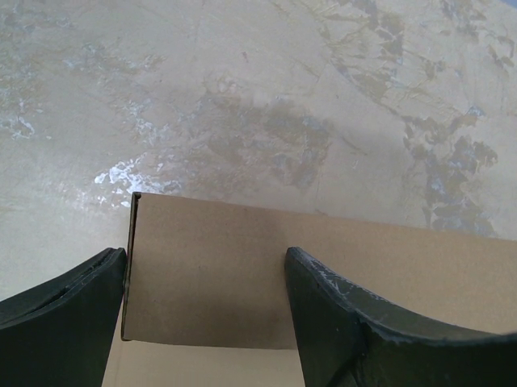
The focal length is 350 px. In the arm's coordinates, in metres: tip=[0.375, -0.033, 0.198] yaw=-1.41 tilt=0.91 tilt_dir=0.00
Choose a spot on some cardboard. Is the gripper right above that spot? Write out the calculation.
Cardboard: at (204, 300)
Where the gripper would land: (205, 255)
Gap right in the image ≈ 0.000 m
Gap up in the image ≈ -0.018 m
Image right, in the arm's axes = (cos(yaw), sin(yaw)) = (cos(-1.41), sin(-1.41)) = (0.160, -0.987)
Image up, in the arm's axes = (-sin(yaw), cos(yaw)) = (0.987, 0.160)
Move = gap right * image right + gap up * image up = 0.000 * (0.160, -0.987) + (-0.018) * (0.987, 0.160) = (-0.018, -0.003) m
New position = tip + move = (0.375, -0.033) + (-0.018, -0.003) = (0.357, -0.036) m
Distance to move = sqrt((-0.018)^2 + (-0.003)^2) = 0.018 m
Lined up (within 0.02 m)? 0.018 < 0.02, so yes
